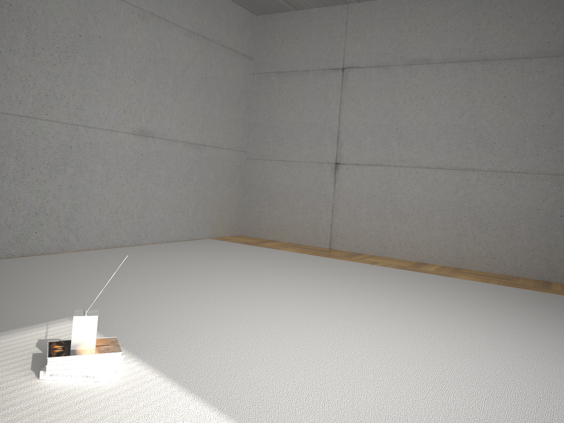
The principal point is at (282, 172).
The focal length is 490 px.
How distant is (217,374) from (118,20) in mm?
3972

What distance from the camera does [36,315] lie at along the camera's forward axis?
8.43 feet

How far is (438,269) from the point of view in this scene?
17.1 feet

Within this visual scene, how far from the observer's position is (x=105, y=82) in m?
4.78

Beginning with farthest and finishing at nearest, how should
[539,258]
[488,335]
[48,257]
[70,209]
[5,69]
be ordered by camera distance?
[539,258] → [70,209] → [48,257] → [5,69] → [488,335]

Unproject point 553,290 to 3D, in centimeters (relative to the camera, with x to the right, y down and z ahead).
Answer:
(249, 108, 447)

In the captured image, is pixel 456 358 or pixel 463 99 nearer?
pixel 456 358

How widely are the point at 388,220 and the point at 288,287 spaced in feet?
8.05

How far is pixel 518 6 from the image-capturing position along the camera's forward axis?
5229mm

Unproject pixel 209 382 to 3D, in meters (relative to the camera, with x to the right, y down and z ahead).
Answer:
(-0.28, 0.82, 1.91)

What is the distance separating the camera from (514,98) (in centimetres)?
520

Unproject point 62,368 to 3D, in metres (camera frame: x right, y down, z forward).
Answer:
(-0.82, 0.73, 1.81)

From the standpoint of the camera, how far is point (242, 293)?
3.41m

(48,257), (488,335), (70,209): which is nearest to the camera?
(488,335)

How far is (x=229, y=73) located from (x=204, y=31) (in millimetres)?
691

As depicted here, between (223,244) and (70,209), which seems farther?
(223,244)

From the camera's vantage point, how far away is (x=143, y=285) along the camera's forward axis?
343 centimetres

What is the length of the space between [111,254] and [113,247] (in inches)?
17.3

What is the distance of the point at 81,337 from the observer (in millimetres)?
1889

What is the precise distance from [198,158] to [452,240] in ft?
10.3

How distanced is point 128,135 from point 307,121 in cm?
240

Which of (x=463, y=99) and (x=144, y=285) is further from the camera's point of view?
(x=463, y=99)

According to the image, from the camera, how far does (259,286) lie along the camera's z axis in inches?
146
